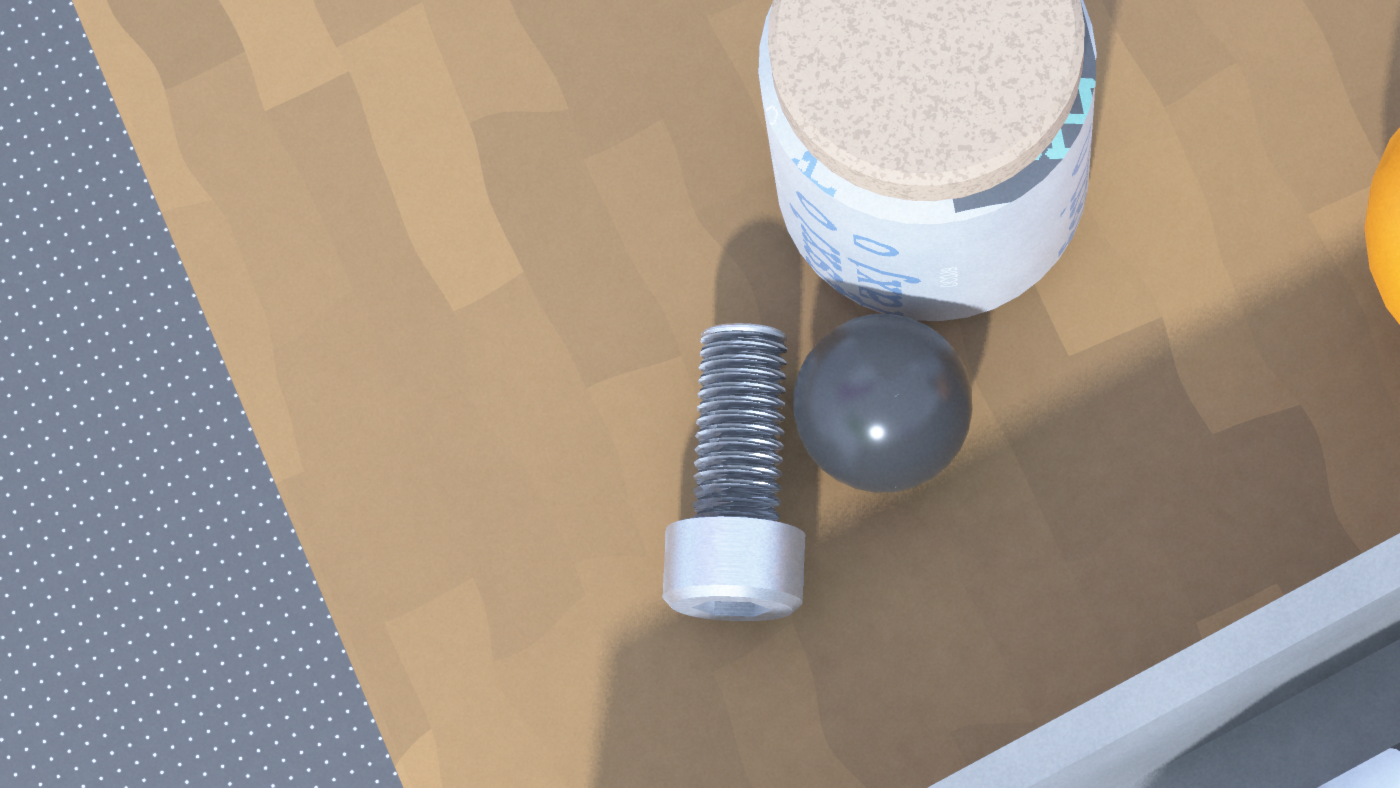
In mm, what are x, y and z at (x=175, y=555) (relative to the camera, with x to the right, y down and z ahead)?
(-227, 70, 1902)

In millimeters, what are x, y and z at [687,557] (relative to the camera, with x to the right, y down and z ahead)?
(-3, 36, 960)

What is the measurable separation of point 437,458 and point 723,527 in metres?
0.078

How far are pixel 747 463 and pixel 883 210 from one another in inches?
3.07

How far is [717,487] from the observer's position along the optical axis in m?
0.970

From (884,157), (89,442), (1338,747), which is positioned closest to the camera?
(884,157)

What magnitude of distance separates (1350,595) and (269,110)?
11.19 inches

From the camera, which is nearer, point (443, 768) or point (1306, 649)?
point (1306, 649)

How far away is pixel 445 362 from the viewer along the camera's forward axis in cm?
100.4

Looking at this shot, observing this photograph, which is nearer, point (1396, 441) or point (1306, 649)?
point (1306, 649)

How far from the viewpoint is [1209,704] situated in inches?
36.09

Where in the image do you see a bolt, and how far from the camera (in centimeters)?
[737, 488], 96.8 centimeters

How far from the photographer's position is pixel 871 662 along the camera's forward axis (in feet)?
3.216

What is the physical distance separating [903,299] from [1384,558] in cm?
13.3

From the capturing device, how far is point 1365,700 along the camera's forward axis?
0.968 meters

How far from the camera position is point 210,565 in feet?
6.234

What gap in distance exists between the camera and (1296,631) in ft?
2.952

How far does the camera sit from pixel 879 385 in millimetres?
955
